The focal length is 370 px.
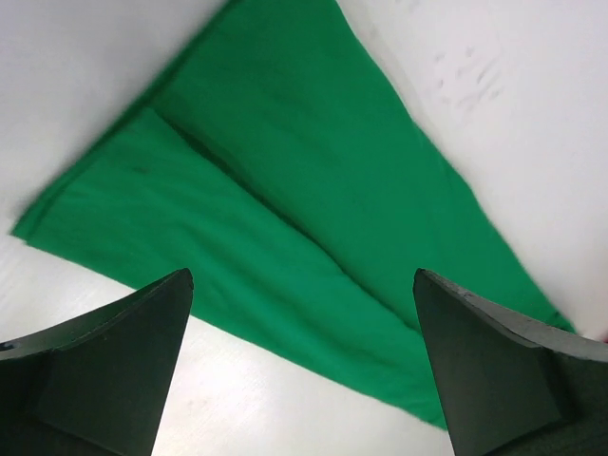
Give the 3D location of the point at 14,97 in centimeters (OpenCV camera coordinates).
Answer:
(-13.3, -6.2, 16.7)

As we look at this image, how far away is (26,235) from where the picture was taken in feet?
0.66

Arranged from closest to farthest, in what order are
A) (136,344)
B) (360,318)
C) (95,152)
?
(136,344), (95,152), (360,318)

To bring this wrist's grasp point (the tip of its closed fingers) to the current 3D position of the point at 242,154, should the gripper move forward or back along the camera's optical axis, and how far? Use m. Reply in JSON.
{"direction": "forward", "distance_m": 0.068}

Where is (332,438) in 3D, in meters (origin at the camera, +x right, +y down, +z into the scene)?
(0.031, 0.242, 0.437)

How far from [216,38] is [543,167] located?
0.907 feet

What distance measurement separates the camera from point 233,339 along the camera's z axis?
0.979 feet

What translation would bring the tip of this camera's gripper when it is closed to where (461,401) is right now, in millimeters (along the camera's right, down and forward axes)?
(46, 30, -44)

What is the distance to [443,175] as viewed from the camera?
273 mm

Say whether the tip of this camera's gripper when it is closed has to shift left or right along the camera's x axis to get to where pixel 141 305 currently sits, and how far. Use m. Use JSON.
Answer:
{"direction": "left", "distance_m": 0.045}

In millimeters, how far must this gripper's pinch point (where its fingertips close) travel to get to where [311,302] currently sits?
153

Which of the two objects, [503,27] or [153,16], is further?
[503,27]

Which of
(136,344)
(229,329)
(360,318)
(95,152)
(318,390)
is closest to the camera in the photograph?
(136,344)

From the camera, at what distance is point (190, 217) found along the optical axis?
0.23 metres

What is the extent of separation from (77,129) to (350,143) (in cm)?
15.1

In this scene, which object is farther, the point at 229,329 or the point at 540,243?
the point at 540,243

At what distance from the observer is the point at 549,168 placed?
310 millimetres

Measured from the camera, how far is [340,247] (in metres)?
0.28

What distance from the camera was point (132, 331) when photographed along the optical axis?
9.8cm

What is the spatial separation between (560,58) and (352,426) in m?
0.41

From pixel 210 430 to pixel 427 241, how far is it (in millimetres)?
270

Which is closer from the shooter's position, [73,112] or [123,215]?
[73,112]

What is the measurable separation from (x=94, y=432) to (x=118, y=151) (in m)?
0.15

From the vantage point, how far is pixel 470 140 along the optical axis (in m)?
0.27

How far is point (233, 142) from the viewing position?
212 millimetres

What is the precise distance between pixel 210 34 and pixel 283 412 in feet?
1.12

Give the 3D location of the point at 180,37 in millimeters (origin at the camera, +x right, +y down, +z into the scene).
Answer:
(-60, -94, 175)
